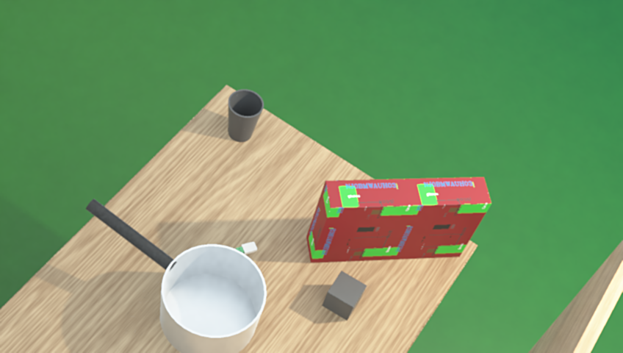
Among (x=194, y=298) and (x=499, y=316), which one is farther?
(x=499, y=316)

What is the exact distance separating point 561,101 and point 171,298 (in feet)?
5.49

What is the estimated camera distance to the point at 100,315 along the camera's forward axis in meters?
1.66

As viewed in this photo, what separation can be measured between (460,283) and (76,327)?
3.899 ft

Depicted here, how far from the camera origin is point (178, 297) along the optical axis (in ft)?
5.59

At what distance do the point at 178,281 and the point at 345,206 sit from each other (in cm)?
31.9

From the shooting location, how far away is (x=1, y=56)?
269.9 cm

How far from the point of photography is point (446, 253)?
1.84 meters

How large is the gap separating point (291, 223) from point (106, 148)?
3.006 feet

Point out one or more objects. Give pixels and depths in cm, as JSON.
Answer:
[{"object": "cup", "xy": [243, 114], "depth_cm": 192.4}, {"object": "box", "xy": [396, 218], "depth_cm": 170.8}]

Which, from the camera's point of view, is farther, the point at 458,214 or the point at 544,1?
the point at 544,1

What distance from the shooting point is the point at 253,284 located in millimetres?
1696

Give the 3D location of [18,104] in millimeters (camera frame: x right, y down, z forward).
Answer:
(-767, -190, 2620)

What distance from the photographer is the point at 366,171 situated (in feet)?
8.86

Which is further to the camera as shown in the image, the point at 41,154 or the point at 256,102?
the point at 41,154

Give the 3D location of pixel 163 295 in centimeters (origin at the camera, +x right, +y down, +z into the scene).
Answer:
(-23.7, 19.0, 160.0)

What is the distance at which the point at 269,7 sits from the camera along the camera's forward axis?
9.785 ft

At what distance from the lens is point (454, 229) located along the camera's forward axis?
176.8cm
